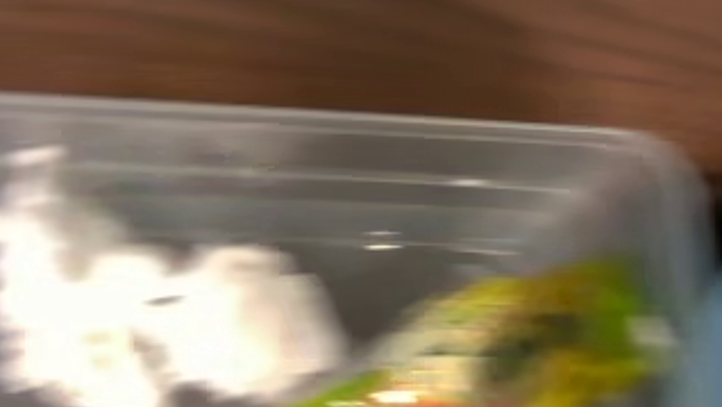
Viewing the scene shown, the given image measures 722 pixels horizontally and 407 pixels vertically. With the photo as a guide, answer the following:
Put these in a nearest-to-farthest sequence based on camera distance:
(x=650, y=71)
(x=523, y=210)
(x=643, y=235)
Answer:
(x=643, y=235), (x=523, y=210), (x=650, y=71)

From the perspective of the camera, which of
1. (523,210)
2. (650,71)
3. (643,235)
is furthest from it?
(650,71)

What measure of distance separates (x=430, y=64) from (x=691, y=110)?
10.8cm

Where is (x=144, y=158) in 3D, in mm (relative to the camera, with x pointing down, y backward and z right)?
(-16, -275, -77)

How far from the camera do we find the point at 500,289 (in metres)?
0.22

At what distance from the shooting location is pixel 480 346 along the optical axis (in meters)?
0.22

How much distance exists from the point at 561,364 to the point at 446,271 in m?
0.09

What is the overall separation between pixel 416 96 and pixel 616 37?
0.09 meters

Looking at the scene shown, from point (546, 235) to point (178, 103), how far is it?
14.6 cm

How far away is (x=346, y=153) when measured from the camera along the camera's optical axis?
0.28 m

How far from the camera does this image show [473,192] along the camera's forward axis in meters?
0.28

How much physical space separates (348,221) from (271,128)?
1.82 inches

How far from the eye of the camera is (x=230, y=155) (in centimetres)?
27.8

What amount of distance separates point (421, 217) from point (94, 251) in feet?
0.37

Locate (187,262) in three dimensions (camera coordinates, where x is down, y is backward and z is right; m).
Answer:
(0.019, -0.237, -0.054)

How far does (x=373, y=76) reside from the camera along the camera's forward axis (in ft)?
0.96

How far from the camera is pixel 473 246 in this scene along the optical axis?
271mm

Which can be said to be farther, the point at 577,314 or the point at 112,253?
the point at 112,253

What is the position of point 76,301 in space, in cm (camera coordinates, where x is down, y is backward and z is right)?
(3.0, -22.7, -8.4)

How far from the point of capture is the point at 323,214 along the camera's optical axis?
0.27 metres

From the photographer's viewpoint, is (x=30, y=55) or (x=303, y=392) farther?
(x=30, y=55)

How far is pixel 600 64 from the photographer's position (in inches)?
11.70
